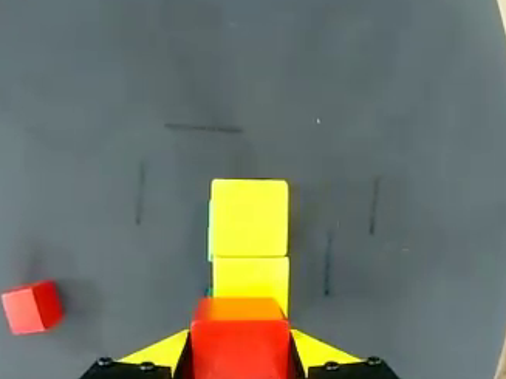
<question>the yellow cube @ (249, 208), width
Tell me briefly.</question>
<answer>About 1.2 inches across.</answer>
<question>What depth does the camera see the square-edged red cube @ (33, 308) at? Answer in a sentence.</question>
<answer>The square-edged red cube @ (33, 308) sits about 6.7 inches away.</answer>
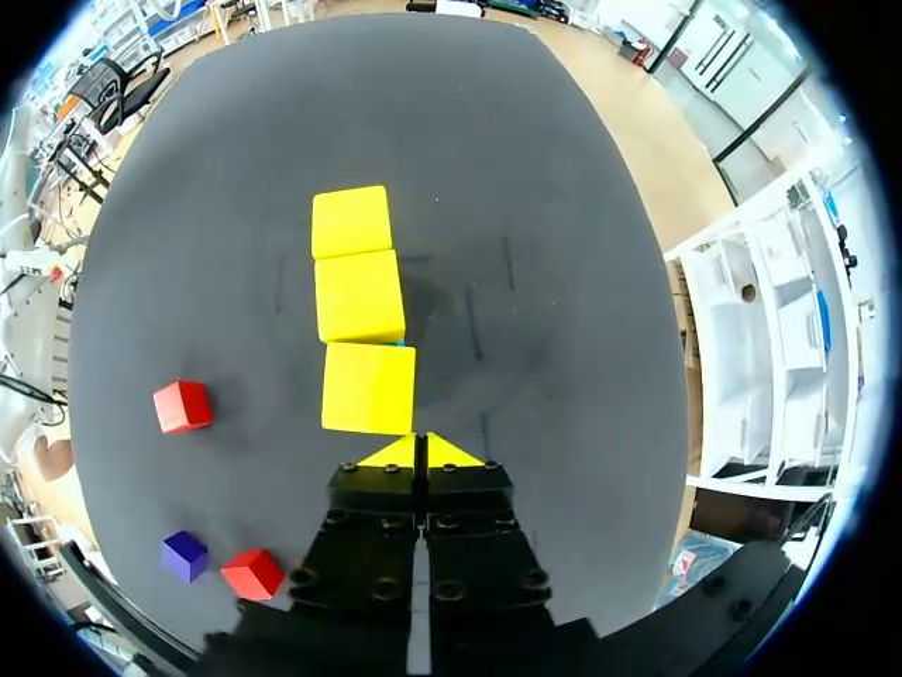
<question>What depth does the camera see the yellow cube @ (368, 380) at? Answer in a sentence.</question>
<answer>The yellow cube @ (368, 380) sits about 3.8 inches away.</answer>
